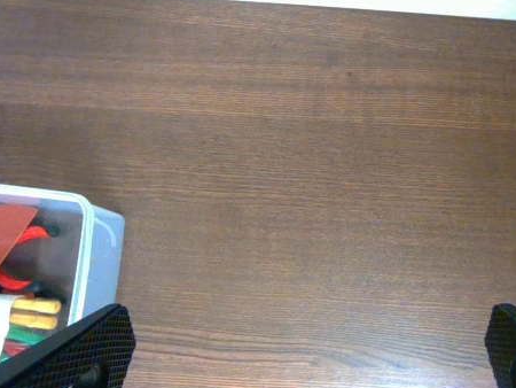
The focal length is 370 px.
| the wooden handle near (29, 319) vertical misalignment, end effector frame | down by 19.6 centimetres |
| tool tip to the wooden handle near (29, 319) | 39.0 centimetres |
